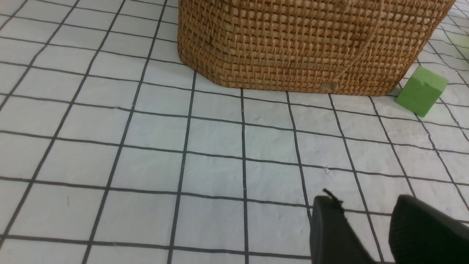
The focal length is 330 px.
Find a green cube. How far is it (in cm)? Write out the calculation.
Position in the image: (421, 91)
Edges: (409, 110), (434, 73)
Size in the image = √((434 - 409)² + (110 - 73)²) = 45 px
True size ≈ 4.5 cm
Distance from the camera = focal length × true size / size in the image = 330 × 4.5 / 45 = 33.0 cm
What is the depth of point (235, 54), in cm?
29.3
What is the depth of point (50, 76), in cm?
28.1
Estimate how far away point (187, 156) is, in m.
0.25
